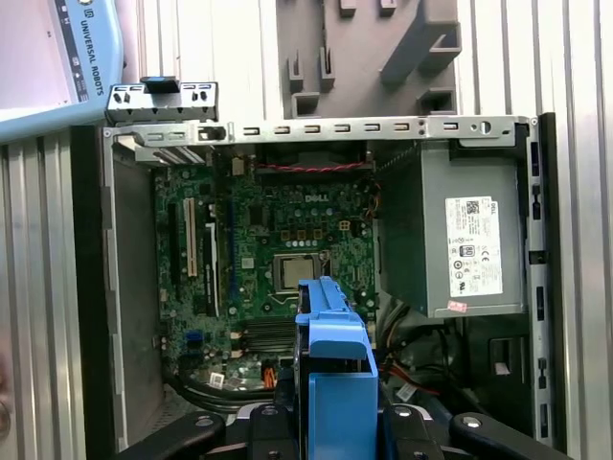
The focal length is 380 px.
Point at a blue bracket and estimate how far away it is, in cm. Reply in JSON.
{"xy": [335, 384], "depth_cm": 11.2}
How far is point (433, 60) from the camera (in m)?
0.43
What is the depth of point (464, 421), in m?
0.10
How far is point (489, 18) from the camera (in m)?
0.46
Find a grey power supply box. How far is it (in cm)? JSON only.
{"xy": [469, 241], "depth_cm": 29.7}
